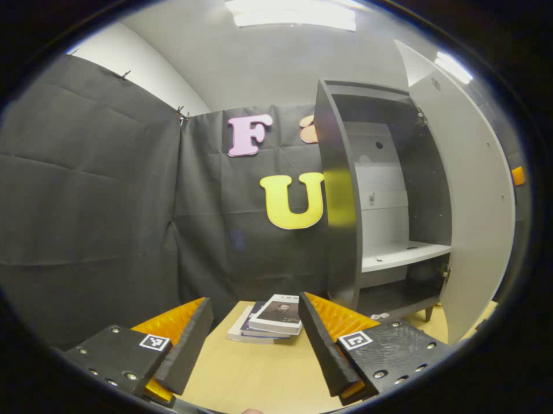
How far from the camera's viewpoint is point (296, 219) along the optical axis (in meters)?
0.975

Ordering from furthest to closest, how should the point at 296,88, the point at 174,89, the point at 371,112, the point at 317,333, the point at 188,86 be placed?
1. the point at 296,88
2. the point at 188,86
3. the point at 174,89
4. the point at 371,112
5. the point at 317,333

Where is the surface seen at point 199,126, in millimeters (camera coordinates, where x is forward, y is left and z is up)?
(1114, 534, 660)

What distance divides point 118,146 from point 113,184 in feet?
0.718

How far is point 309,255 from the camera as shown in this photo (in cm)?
95.4

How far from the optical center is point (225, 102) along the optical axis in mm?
2367

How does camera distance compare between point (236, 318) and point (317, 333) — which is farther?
point (236, 318)

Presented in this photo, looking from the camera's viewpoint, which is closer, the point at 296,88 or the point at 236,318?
the point at 236,318

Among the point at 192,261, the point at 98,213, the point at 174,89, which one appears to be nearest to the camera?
the point at 98,213

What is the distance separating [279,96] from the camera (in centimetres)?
232.9

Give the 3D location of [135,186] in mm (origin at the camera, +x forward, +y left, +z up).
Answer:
(698, 683, 121)

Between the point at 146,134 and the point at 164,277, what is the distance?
923 mm

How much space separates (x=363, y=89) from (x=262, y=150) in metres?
0.725

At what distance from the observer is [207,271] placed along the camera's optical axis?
971 mm

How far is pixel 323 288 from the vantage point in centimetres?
92.2

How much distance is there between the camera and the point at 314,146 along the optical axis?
1.068 m

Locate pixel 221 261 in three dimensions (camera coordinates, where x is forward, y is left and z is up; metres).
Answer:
(0.974, 0.308, -0.359)

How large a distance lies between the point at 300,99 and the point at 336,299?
2912mm

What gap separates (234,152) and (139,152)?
1.886 ft

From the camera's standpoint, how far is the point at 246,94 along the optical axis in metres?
2.216

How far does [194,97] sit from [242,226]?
2250mm

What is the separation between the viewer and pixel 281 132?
1.094m

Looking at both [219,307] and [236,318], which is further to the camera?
[219,307]
